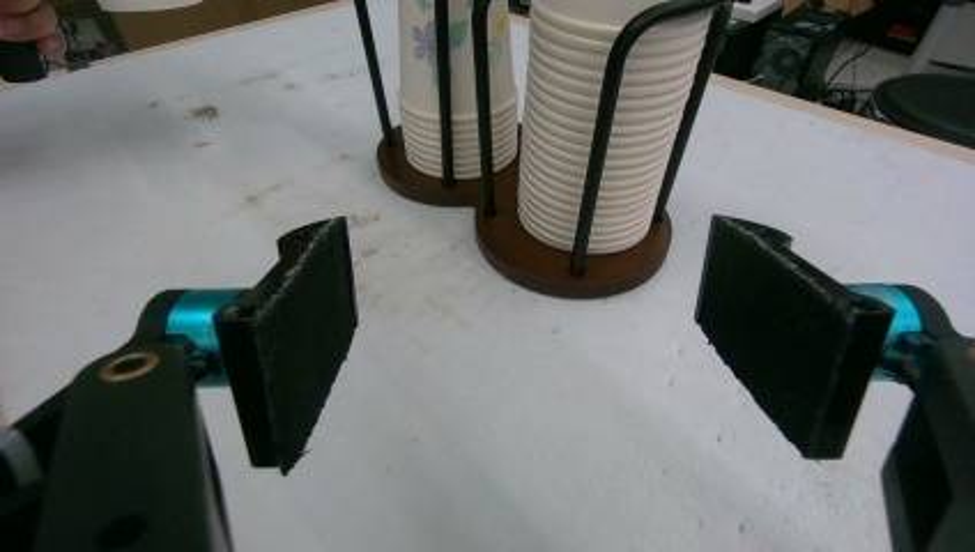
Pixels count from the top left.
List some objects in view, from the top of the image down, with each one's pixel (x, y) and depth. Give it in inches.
white paper cup: [419, 86], 10.7 in
black stool: [941, 106], 33.8 in

